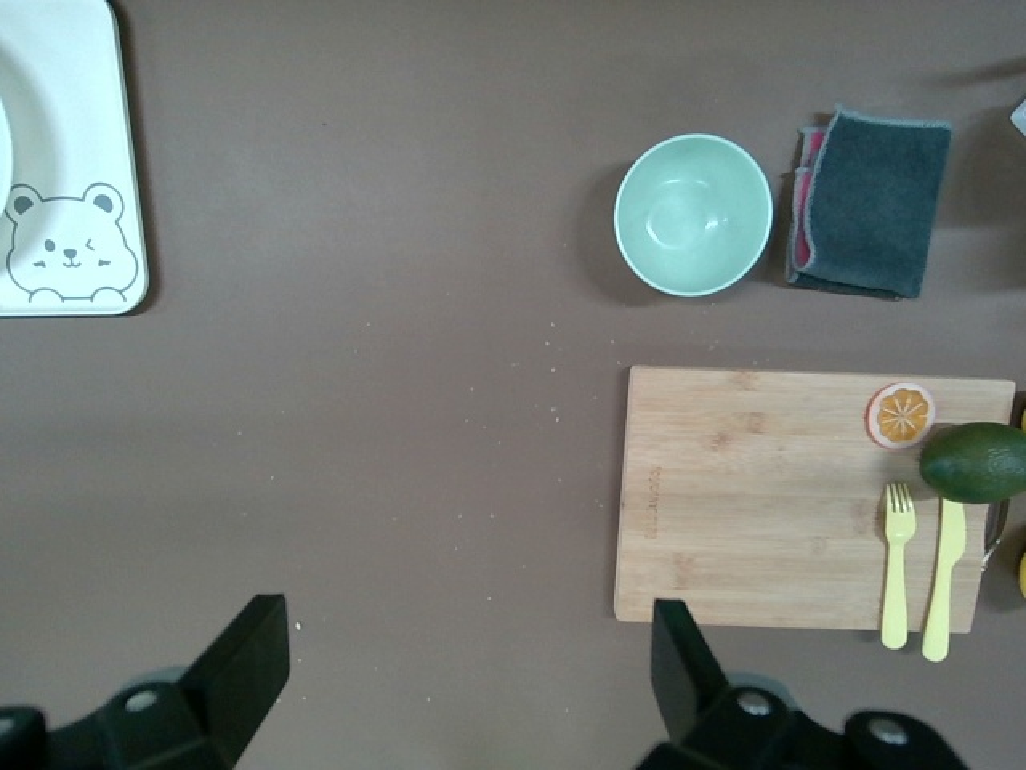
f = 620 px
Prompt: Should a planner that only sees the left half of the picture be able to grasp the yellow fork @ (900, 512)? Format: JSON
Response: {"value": "no"}

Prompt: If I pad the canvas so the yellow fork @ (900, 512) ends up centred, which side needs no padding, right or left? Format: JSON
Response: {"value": "left"}

